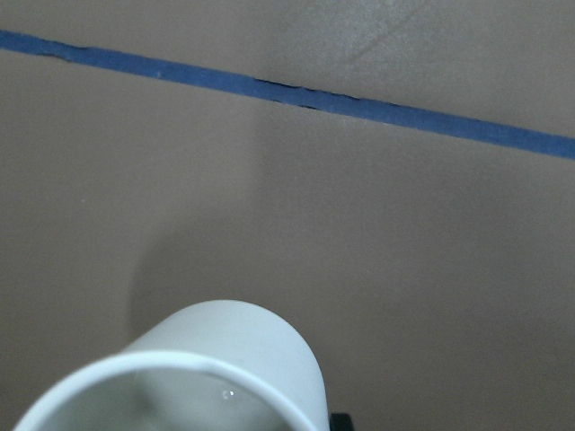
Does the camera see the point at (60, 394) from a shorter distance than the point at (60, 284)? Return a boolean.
true

